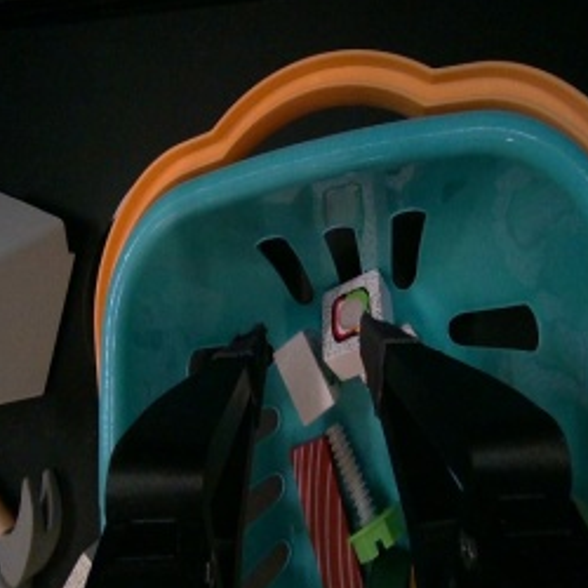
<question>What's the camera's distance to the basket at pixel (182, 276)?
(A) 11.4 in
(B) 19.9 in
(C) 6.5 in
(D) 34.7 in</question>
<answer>C</answer>
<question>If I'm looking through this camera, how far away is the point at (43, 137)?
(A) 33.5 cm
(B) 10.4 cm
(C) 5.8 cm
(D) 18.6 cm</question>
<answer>A</answer>
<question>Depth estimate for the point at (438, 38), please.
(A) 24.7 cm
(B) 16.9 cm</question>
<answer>A</answer>
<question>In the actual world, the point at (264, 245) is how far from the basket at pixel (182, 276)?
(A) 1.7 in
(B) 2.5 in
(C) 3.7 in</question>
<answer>A</answer>
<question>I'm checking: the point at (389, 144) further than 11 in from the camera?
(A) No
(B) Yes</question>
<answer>A</answer>
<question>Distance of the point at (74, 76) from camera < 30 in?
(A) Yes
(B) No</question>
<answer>A</answer>
